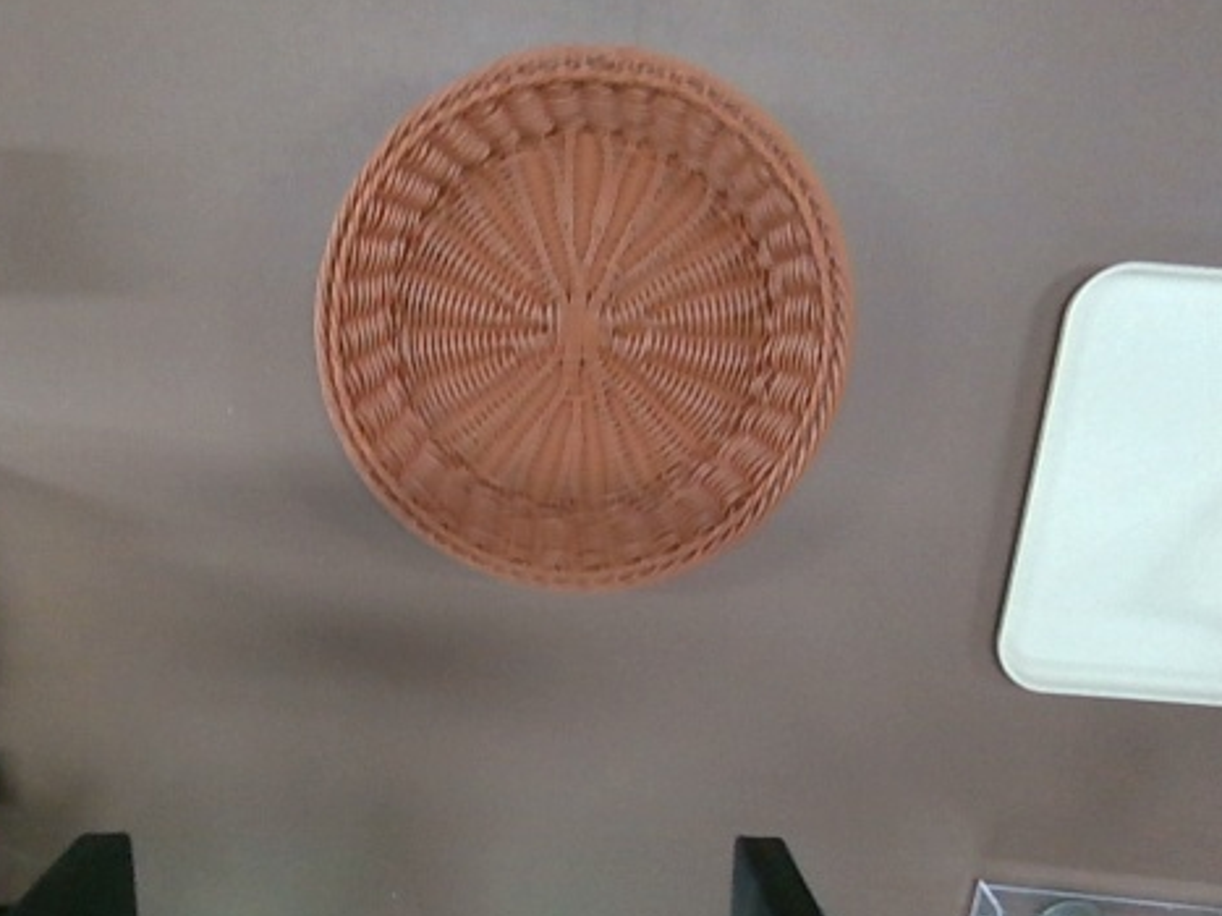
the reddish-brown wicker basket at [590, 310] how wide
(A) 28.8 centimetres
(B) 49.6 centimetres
(A)

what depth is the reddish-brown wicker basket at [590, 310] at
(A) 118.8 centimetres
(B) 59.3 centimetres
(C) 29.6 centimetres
(B)

